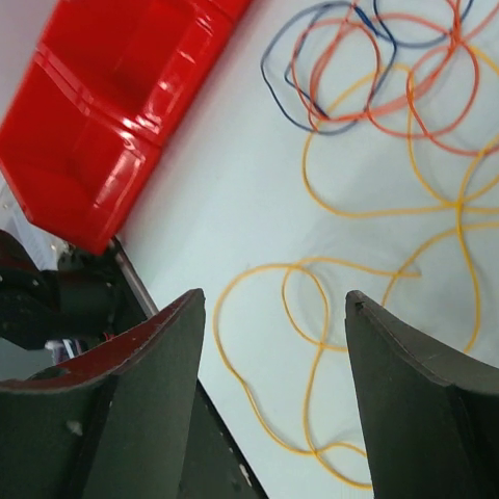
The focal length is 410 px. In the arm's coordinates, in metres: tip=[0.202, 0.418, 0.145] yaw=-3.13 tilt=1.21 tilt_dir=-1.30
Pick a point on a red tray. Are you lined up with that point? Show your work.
Red tray: pixel (119, 70)
Where the gripper would land, going straight down: (391, 319)
Gap right in the image ≈ -0.278 m
Gap up in the image ≈ 0.288 m
Image right, in the arm's axes = (cos(yaw), sin(yaw)) = (cos(-3.13), sin(-3.13)) = (-1.000, -0.012)
Image up, in the arm's axes = (-sin(yaw), cos(yaw)) = (0.012, -1.000)
Move = gap right × image right + gap up × image up = -0.278 × (-1.000, -0.012) + 0.288 × (0.012, -1.000) = (0.281, -0.285) m
Goal = tip + move = (0.202, 0.418) + (0.281, -0.285) = (0.483, 0.133) m
Length of the move = √(0.281² + (-0.285)²) = 0.400 m
Lined up (within 0.02 m)? 0.400 ≥ 0.02, so no
